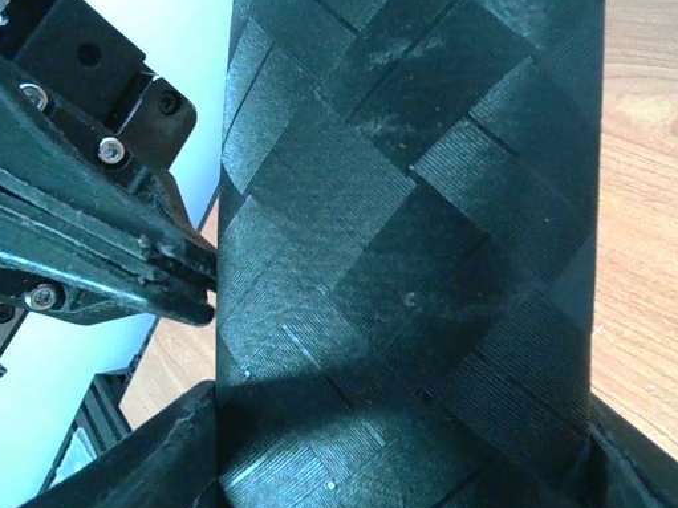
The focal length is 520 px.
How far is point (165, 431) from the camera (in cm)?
6.9
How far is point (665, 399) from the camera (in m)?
0.288
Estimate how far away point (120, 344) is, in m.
0.685
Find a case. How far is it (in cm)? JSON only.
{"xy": [409, 175], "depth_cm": 7.1}
